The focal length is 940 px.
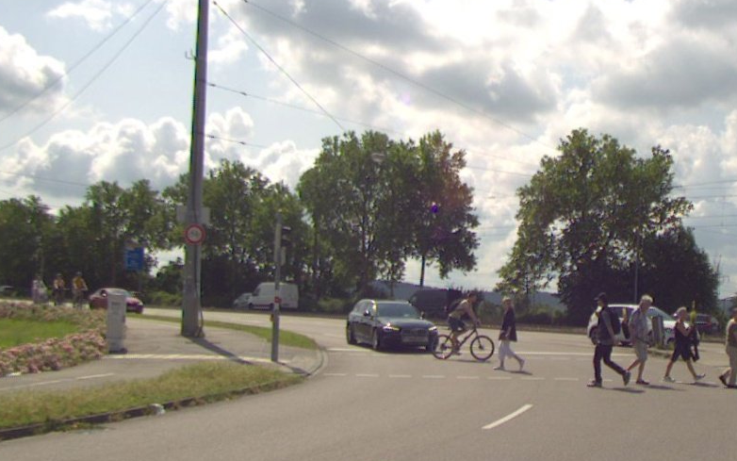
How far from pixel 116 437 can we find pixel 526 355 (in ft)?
51.4

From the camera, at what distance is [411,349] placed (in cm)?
2695

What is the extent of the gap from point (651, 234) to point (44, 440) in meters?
59.6

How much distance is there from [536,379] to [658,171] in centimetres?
5347

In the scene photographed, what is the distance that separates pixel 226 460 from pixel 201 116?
21.8 m

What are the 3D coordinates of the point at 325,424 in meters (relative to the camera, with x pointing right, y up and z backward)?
(-0.52, -2.33, -11.58)

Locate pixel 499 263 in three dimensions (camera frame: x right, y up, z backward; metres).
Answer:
(10.69, -2.53, -74.98)

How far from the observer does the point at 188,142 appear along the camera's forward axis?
2963 centimetres

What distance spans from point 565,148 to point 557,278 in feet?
31.1

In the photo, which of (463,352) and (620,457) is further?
(463,352)

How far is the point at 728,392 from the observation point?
51.8ft

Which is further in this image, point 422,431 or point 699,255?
point 699,255

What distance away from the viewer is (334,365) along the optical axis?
2134cm

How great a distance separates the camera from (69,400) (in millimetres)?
12365

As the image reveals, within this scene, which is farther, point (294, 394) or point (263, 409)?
point (294, 394)

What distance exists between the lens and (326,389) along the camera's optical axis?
16068 millimetres

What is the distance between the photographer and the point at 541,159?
72.0 m

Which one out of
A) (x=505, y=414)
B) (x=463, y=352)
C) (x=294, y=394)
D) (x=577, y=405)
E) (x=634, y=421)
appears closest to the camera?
(x=634, y=421)

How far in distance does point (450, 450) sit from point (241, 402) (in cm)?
518

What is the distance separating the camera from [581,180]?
67.6m

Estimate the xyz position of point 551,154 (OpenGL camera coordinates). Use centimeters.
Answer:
(1464, 578, -7384)

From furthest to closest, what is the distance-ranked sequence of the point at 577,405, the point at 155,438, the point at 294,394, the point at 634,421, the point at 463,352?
the point at 463,352 > the point at 294,394 > the point at 577,405 > the point at 634,421 > the point at 155,438

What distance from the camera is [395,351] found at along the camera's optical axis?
2601 cm
